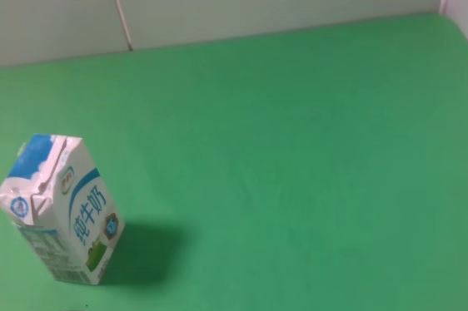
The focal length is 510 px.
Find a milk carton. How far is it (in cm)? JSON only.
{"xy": [62, 220], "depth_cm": 36.3}
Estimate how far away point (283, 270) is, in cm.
42.3
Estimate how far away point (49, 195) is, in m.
0.35
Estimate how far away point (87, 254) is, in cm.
40.0
